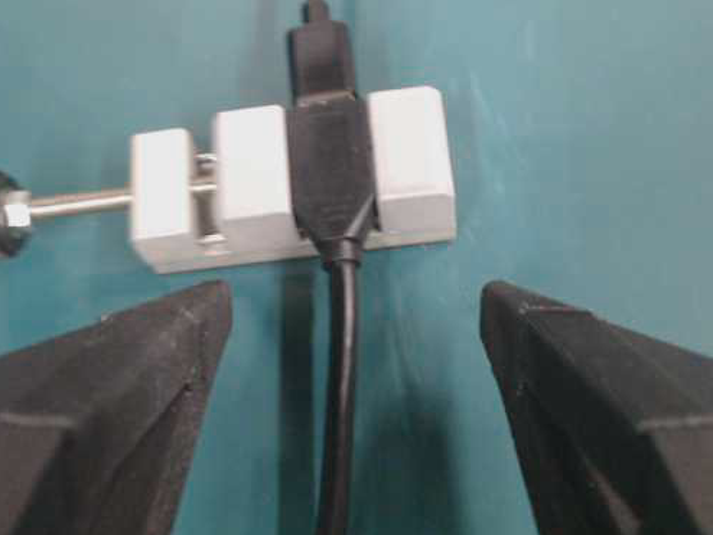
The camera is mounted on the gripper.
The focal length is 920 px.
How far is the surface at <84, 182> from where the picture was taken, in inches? 9 in.
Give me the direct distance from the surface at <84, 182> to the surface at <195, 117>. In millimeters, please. 31 mm.
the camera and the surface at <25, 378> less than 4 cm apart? No.
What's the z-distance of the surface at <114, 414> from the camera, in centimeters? 11 cm.
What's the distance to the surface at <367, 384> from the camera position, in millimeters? 191 mm.
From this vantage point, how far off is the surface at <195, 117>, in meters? 0.22 m.
